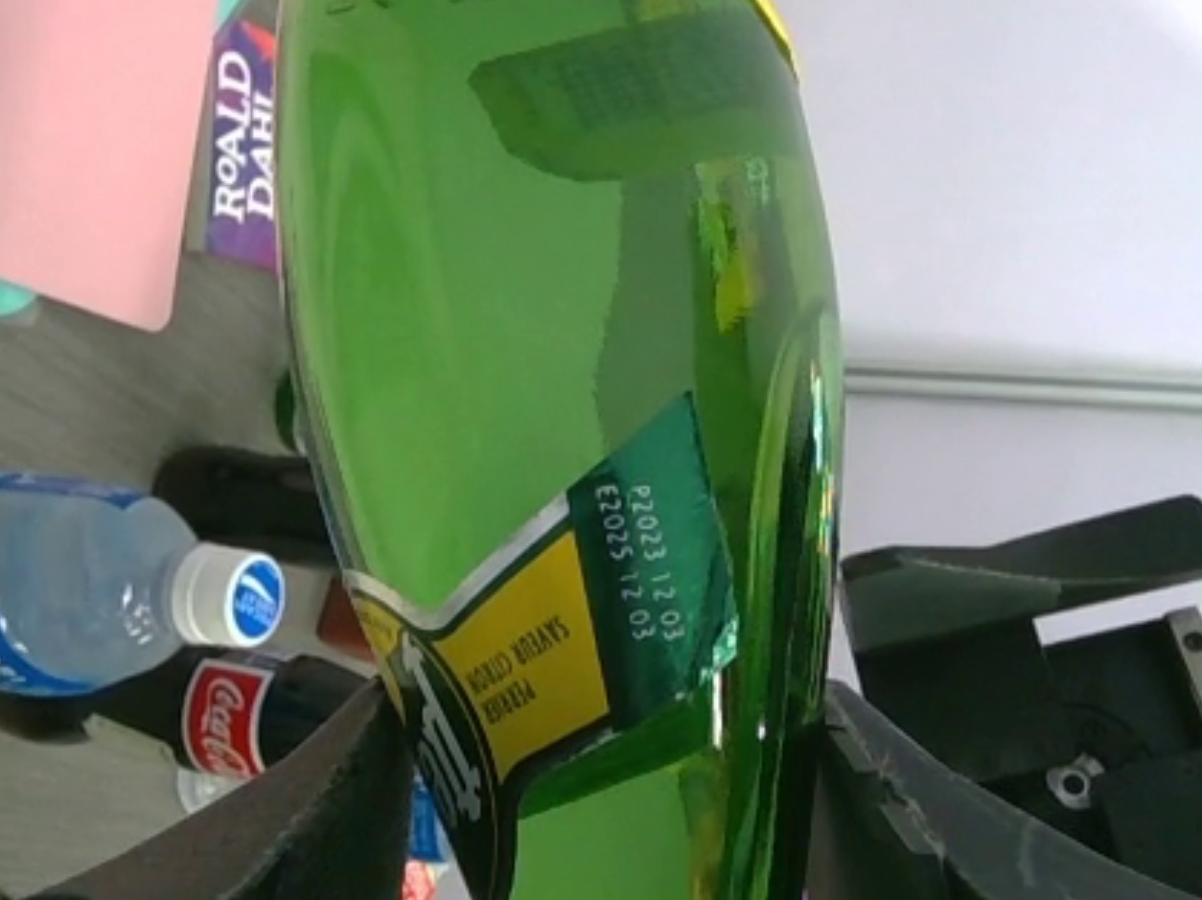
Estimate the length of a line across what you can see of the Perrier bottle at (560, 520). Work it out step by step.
Physical size ≈ 5.2 cm
Edges: (335, 520), (832, 520)
Size in pixels = 832 − 335 = 497 px
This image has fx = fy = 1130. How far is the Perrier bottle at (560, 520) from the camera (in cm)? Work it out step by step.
Depth = focal length × physical size ÷ size in pixels = 1130 × 5.2 ÷ 497 = 11.8 cm
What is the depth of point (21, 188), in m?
0.489
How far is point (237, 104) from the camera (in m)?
0.608
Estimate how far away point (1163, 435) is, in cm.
101.3
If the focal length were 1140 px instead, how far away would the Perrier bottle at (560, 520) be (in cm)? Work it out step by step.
Depth = focal length × physical size ÷ size in pixels = 1140 × 5.2 ÷ 497 = 11.9 cm
